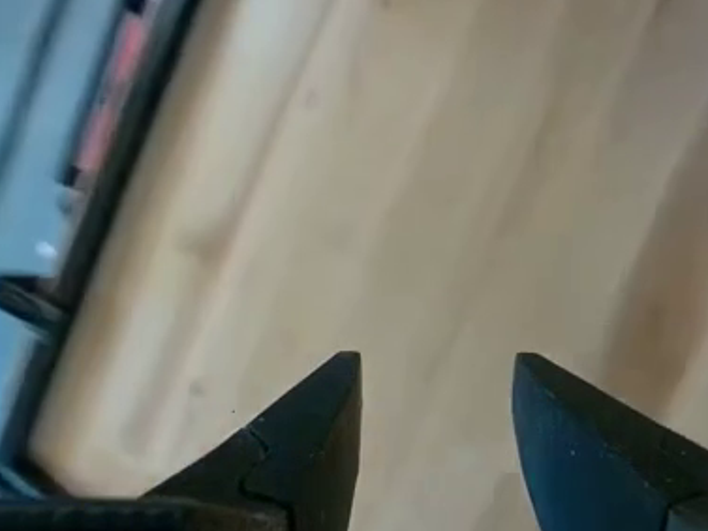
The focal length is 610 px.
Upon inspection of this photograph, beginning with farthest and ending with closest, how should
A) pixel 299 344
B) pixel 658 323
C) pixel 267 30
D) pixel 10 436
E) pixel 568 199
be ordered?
pixel 10 436 > pixel 267 30 > pixel 299 344 > pixel 568 199 > pixel 658 323

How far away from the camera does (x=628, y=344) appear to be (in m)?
0.293

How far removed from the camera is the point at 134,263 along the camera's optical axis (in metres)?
0.428

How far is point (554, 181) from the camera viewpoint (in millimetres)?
314

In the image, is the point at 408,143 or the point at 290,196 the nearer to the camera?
the point at 408,143

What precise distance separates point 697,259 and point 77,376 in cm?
40.4

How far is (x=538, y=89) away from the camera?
322 mm

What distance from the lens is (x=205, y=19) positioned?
41.8 centimetres

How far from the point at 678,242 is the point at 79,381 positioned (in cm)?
39.7

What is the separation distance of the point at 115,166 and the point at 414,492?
29.1 centimetres

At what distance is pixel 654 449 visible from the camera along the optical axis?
0.068m

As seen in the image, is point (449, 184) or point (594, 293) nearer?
point (594, 293)

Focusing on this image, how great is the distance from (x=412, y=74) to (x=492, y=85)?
4.9cm

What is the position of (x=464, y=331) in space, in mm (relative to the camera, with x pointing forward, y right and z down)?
(328, 61, 36)

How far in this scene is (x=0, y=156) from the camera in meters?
1.718

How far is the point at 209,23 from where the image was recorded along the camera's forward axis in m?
0.417

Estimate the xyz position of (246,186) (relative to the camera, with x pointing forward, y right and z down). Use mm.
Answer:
(395, -68, -50)

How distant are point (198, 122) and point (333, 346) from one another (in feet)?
0.585

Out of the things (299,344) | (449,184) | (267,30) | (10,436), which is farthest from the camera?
(10,436)

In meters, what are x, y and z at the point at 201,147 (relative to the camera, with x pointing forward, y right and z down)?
(0.412, -0.100, -0.078)

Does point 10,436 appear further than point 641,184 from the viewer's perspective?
Yes

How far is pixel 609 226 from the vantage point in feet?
0.988

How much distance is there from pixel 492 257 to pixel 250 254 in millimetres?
154
